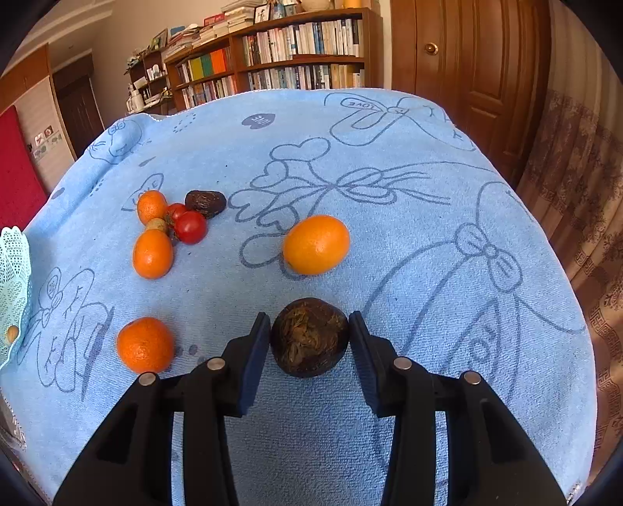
> Quick one: is the blue cloth at (448, 269) farther from the lens than the dark brown wrinkled round fruit at (310, 331), or closer?
(1) farther
(2) closer
(1)
> Would a 0.019 meters gap between the fingers be too small for the dark brown wrinkled round fruit at (310, 331)?
(1) Yes
(2) No
(1)
> The dark brown wrinkled round fruit at (310, 331) stays where it is. Does the wrinkly dark date at (210, 204) need to be moved left or right to reach it?
(1) right
(2) left
(1)
> Moving the smooth orange at (316, 243) horizontally to reach the wrinkly dark date at (210, 204): right or left?
(1) right
(2) left
(2)
> In the wrist camera image, does the dark brown wrinkled round fruit at (310, 331) need to be moved right or left to be at the blue cloth at (448, 269)?
(1) right
(2) left
(1)
